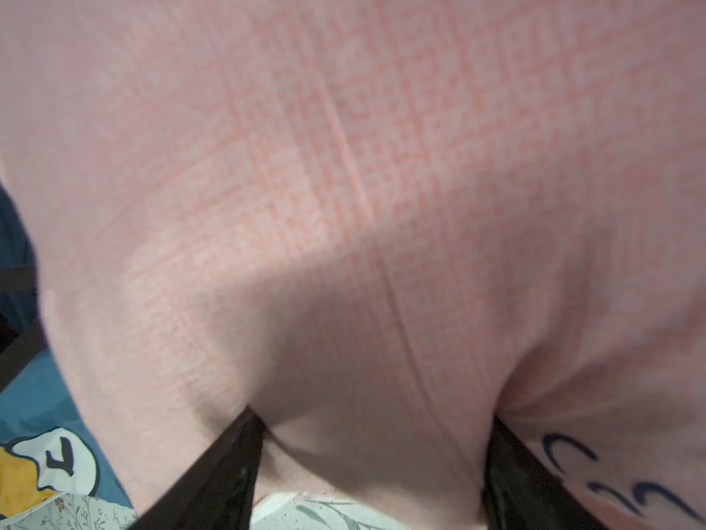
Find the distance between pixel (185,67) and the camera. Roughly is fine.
6 cm
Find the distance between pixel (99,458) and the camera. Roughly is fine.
29 cm
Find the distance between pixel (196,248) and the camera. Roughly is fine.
7 cm
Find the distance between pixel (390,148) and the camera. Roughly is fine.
5 cm
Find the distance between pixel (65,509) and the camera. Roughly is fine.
37 cm
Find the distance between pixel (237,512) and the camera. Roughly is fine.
8 cm
